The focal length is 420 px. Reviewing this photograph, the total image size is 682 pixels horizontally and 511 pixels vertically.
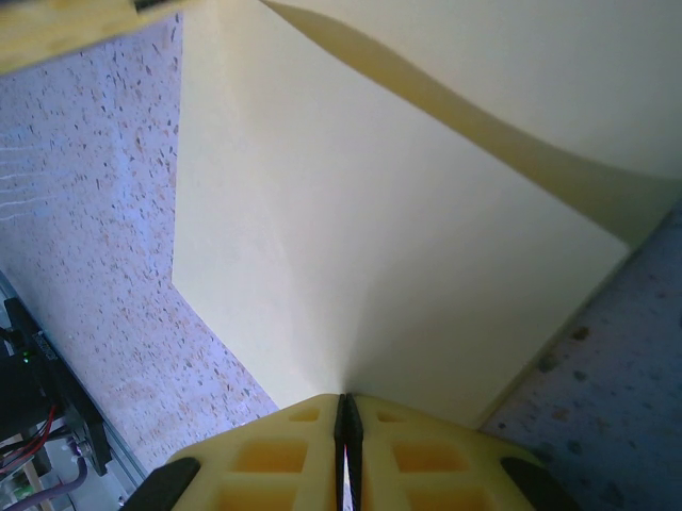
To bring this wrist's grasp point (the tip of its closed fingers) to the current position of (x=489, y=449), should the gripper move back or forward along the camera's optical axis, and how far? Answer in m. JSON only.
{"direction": "back", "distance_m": 0.029}

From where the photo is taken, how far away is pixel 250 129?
0.087 meters

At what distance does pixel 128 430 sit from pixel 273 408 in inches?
7.27

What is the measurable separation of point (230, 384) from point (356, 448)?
0.220ft

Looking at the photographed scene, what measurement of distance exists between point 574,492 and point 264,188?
7.8 centimetres

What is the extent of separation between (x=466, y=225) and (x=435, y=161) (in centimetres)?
1.0

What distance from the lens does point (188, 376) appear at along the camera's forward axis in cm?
15.7

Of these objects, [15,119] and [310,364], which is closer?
[310,364]

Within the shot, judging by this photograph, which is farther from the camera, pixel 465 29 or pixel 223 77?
pixel 223 77

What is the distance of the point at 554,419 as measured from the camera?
61 millimetres

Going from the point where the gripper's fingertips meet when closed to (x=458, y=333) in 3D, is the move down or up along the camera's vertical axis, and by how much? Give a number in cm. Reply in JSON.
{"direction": "up", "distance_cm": 2.3}

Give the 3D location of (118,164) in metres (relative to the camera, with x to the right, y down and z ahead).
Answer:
(-0.076, -0.032, 0.140)

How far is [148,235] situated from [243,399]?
63 millimetres

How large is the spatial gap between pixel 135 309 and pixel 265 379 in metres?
0.088

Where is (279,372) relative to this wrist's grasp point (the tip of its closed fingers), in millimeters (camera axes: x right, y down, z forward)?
(-18, -5, 17)

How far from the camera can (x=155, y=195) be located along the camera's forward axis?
128mm

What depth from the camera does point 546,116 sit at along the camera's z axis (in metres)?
0.050

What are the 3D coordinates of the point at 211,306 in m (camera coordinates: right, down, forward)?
(-0.039, 0.014, 0.125)

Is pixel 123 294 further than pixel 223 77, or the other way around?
pixel 123 294

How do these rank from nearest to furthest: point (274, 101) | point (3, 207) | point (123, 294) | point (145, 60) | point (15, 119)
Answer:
point (274, 101) < point (145, 60) < point (123, 294) < point (15, 119) < point (3, 207)

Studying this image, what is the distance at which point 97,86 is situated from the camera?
0.132 meters

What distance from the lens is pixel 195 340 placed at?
14.2 centimetres

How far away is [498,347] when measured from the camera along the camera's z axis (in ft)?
0.208

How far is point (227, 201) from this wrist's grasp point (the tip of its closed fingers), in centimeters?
5.8

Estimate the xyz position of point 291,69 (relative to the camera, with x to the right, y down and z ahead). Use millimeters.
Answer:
(-9, -34, 75)

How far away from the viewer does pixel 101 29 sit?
0.256ft

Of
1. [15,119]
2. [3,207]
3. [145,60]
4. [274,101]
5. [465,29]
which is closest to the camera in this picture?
[465,29]
